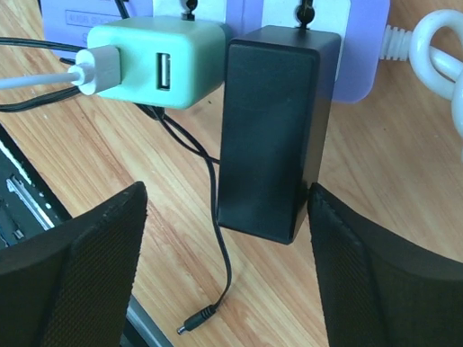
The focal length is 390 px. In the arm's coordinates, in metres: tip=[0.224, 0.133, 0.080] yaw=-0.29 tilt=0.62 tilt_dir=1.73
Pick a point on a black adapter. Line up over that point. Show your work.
Black adapter: at (283, 58)
Spot straight below the gripper: (226, 190)
Offset right in the image ≈ 0.022 m
Offset up in the image ≈ 0.051 m
Image right, in the arm's axes = (cos(yaw), sin(yaw)) = (cos(-0.29), sin(-0.29)) = (0.958, -0.286)
Image up, in the arm's axes = (-sin(yaw), cos(yaw)) = (0.286, 0.958)
Move = offset right × image right + offset up × image up = 0.022 × (0.958, -0.286) + 0.051 × (0.286, 0.958) = (0.036, 0.043) m
New position = tip + move = (0.224, 0.133) + (0.036, 0.043) = (0.260, 0.176) m
Distance to move = √(0.036² + 0.043²) = 0.056 m
Lined up already (within 0.02 m)? 0.056 ≥ 0.02, so no
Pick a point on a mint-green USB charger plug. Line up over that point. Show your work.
Mint-green USB charger plug: at (173, 48)
Spot straight below the gripper: (226, 190)
Offset right in the image ≈ -0.013 m
Offset up in the image ≈ 0.055 m
Image right, in the arm's axes = (cos(yaw), sin(yaw)) = (cos(-0.29), sin(-0.29)) = (0.958, -0.286)
Image up, in the arm's axes = (-sin(yaw), cos(yaw)) = (0.286, 0.958)
Move = offset right × image right + offset up × image up = -0.013 × (0.958, -0.286) + 0.055 × (0.286, 0.958) = (0.003, 0.056) m
New position = tip + move = (0.224, 0.133) + (0.003, 0.056) = (0.227, 0.189) m
Distance to move = √(0.003² + 0.056²) = 0.056 m
Lined up already (within 0.02 m)? 0.056 ≥ 0.02, so no
